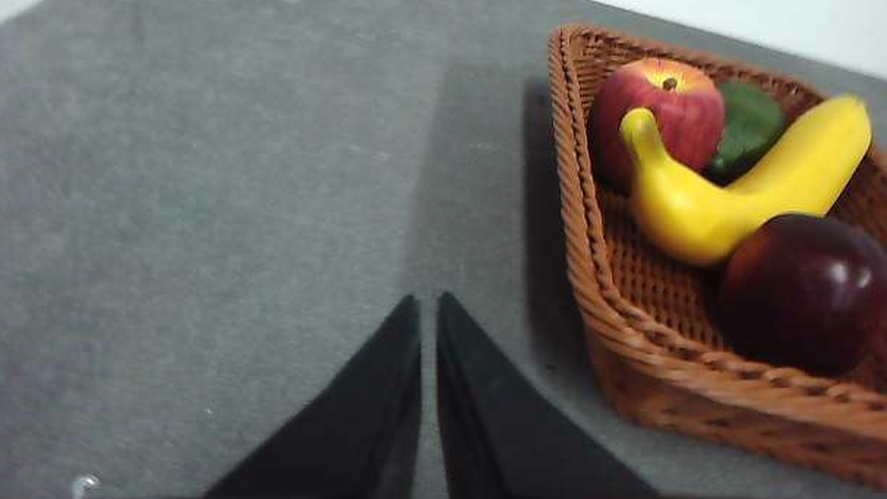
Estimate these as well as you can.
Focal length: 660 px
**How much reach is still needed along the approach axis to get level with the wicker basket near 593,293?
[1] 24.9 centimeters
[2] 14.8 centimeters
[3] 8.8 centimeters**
3

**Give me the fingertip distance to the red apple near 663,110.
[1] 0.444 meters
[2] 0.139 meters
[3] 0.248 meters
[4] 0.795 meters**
3

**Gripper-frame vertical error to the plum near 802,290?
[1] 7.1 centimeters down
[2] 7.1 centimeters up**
1

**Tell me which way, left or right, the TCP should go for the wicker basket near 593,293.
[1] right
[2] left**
1

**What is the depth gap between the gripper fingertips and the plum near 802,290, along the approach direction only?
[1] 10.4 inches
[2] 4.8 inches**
2

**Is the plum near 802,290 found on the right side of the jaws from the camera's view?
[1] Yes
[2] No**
1

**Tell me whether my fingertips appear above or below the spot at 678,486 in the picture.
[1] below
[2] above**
2

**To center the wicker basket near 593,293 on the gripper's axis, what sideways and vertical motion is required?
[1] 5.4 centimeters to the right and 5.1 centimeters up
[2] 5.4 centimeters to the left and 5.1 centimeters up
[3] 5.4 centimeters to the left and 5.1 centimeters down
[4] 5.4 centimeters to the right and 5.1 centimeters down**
4

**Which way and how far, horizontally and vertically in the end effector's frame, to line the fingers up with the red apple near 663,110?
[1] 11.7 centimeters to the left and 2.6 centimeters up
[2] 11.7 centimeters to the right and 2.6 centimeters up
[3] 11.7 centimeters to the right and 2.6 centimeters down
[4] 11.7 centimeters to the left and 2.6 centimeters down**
3

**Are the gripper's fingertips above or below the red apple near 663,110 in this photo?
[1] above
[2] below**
2

